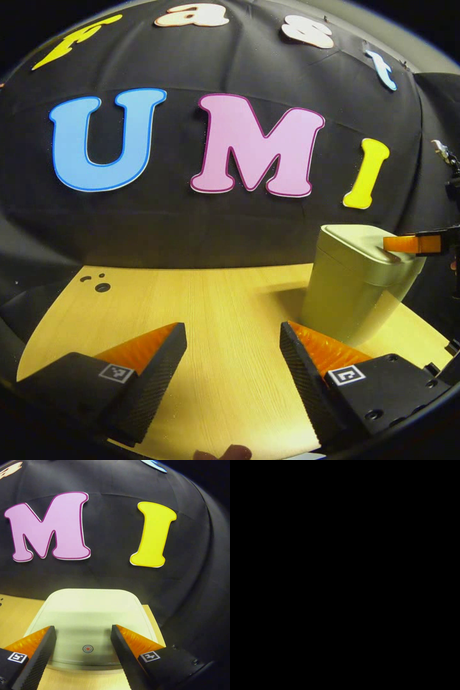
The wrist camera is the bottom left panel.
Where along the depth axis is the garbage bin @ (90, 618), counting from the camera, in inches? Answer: Around 7.1 inches
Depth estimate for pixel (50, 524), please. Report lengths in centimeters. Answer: Around 31.9 centimeters
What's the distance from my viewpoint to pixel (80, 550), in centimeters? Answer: Around 39.5 centimeters
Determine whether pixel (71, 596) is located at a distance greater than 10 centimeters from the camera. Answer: Yes
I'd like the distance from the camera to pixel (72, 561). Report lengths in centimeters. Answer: Around 42.1 centimeters
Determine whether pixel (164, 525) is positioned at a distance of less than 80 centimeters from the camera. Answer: Yes
